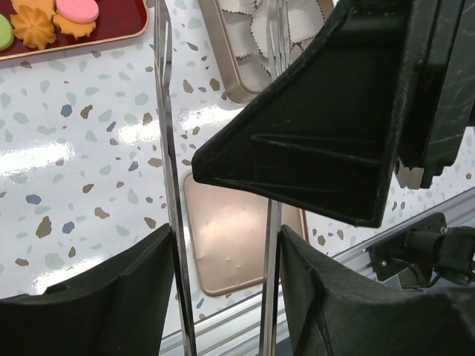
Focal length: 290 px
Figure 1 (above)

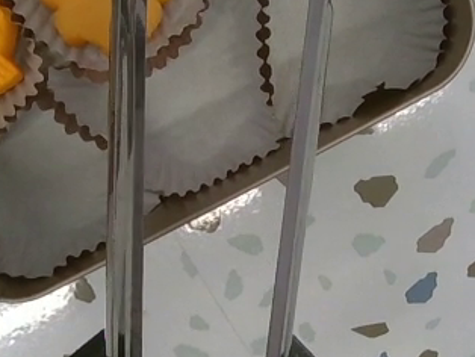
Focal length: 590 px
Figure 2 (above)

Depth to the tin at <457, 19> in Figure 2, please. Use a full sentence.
In camera coordinates, the tin at <457, 19> in Figure 2 has a depth of 200 mm.

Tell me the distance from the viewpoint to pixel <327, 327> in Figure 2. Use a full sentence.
Along the camera's viewing axis, pixel <327, 327> in Figure 2 is 274 mm out.

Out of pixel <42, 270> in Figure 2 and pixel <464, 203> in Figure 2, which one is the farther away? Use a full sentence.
Checking pixel <42, 270> in Figure 2 against pixel <464, 203> in Figure 2, the farther from the camera turns out to be pixel <464, 203> in Figure 2.

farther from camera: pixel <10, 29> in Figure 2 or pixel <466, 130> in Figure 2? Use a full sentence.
Comparing how far pixel <10, 29> in Figure 2 and pixel <466, 130> in Figure 2 are from the camera, the farther is pixel <466, 130> in Figure 2.

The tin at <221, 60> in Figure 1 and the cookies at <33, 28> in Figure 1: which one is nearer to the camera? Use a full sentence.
Between the tin at <221, 60> in Figure 1 and the cookies at <33, 28> in Figure 1, the one more in the foreground is the cookies.

